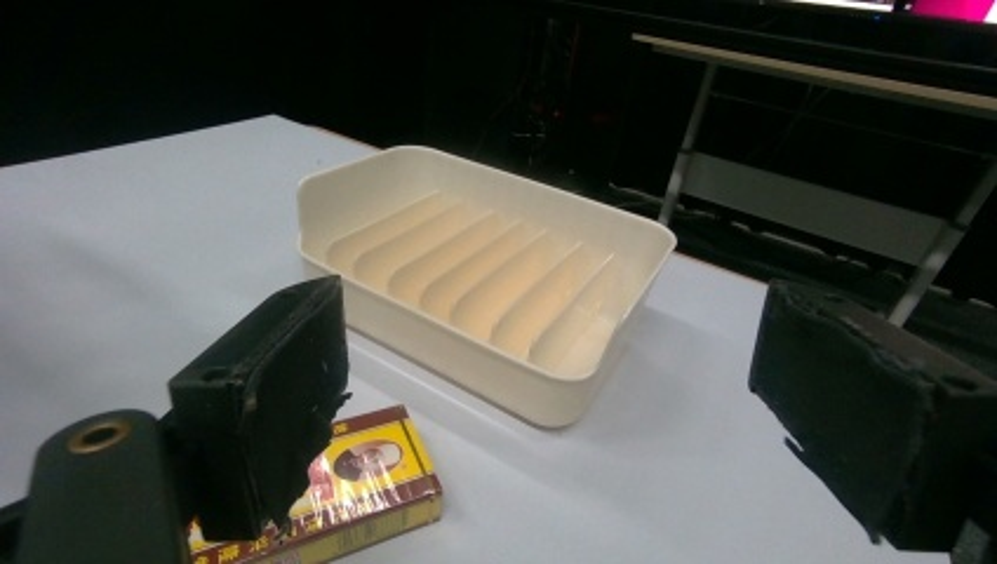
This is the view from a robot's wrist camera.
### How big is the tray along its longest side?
Judging from the image, the tray is about 9.7 in long.

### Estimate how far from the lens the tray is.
The distance between the lens and the tray is 11.4 in.

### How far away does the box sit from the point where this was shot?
Seen from the camera, the box lies at a depth of 9.3 in.

